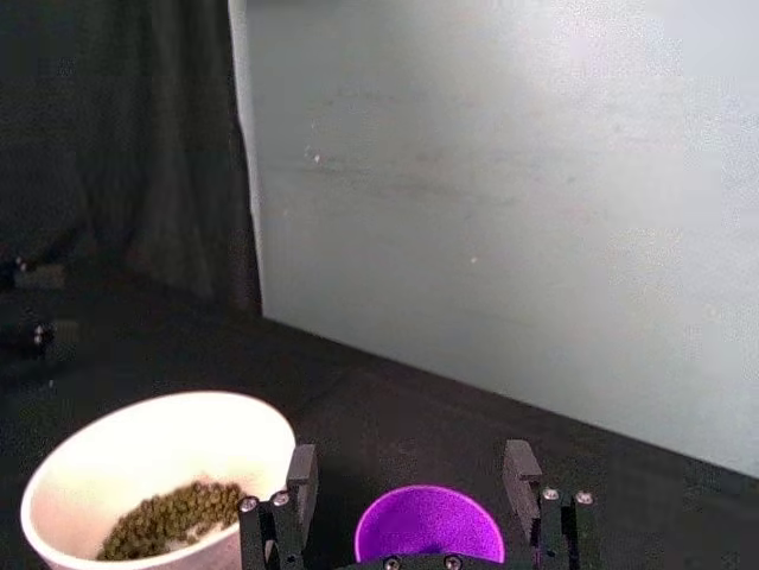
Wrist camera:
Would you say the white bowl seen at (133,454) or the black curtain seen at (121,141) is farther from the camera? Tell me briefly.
The black curtain is the farther one.
